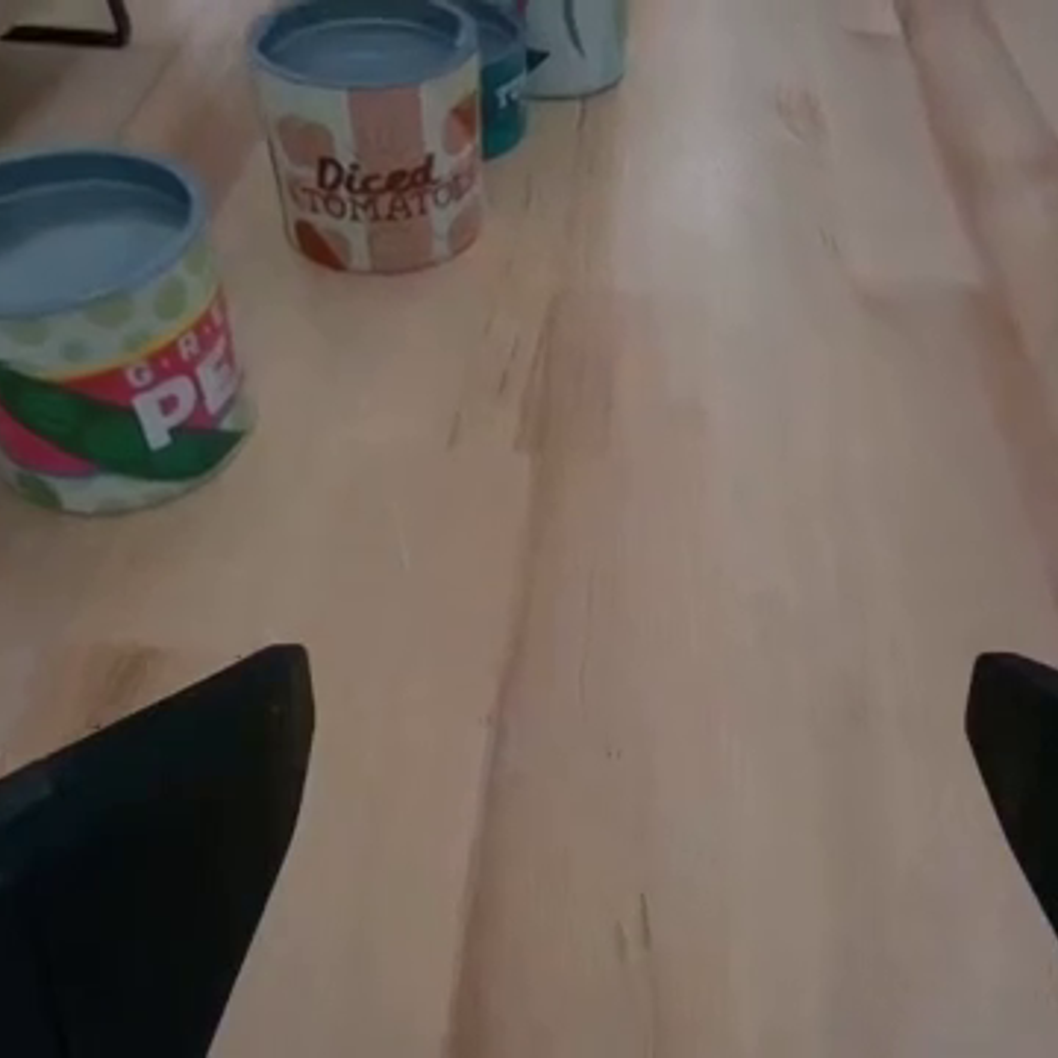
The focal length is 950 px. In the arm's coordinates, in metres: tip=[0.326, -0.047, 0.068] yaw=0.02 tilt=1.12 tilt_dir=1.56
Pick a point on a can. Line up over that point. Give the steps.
Can: pixel (45, 265)
Going straight down, the gripper lands at: (609, 960)
Error right in the picture ≈ -0.125 m
Error up in the picture ≈ 0.123 m
Picture right, in the arm's axes = (cos(yaw), sin(yaw)) = (cos(0.02), sin(0.02)) = (1.000, 0.020)
Picture up, in the arm's axes = (-sin(yaw), cos(yaw)) = (-0.020, 1.000)
Move = error right × picture right + error up × picture up = -0.125 × (1.000, 0.020) + 0.123 × (-0.020, 1.000) = (-0.127, 0.120) m
Target = tip + move = (0.326, -0.047) + (-0.127, 0.120) = (0.199, 0.073) m
Length of the move = √((-0.127)² + 0.120²) = 0.175 m
Already lined up (within 0.02 m)? 0.175 ≥ 0.02, so no
